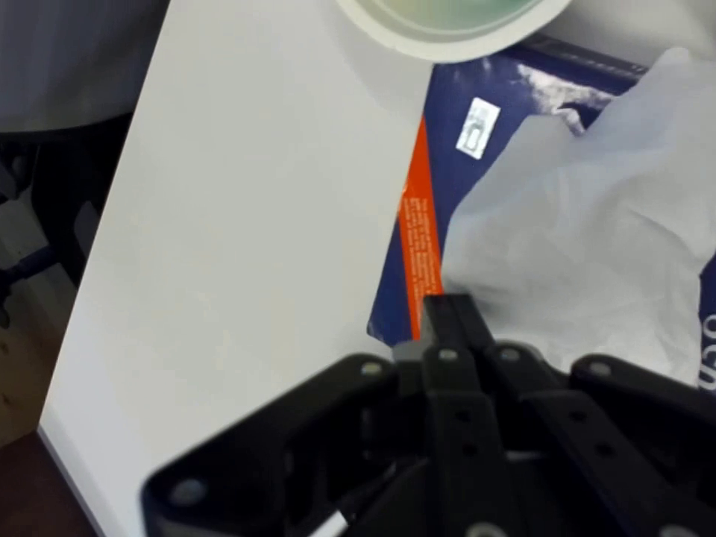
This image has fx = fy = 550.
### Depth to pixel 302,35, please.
Roughly 35.8 centimeters.

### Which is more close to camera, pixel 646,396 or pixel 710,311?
Pixel 646,396 is closer.

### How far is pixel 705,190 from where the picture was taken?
Its depth is about 16.7 centimeters.

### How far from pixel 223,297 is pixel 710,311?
Just about 41.4 centimeters.

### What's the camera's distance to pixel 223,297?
52.9 centimeters, roughly.

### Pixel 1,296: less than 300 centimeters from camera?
Yes

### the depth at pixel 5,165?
Roughly 102.0 centimeters.

